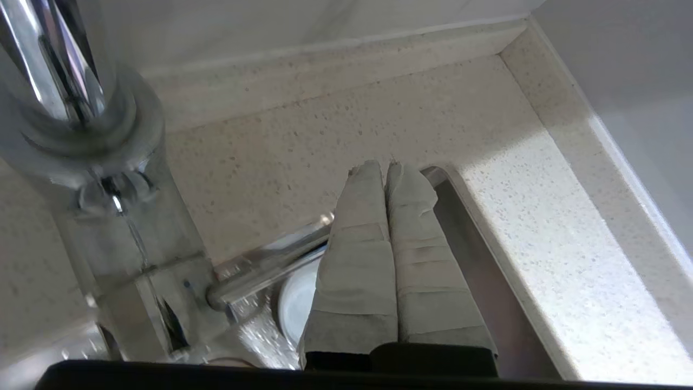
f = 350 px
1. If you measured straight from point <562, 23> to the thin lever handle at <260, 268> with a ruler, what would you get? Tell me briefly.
Best guess: 414 millimeters.
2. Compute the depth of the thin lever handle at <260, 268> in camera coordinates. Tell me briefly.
The camera is 161 millimeters from the thin lever handle at <260, 268>.
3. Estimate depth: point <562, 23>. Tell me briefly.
Its depth is about 375 millimeters.
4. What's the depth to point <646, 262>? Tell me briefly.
Point <646, 262> sits about 365 millimeters away.
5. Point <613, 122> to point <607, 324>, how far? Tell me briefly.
My estimate is 211 millimeters.
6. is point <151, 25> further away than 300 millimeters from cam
No.
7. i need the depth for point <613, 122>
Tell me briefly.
I'd estimate 373 millimeters.
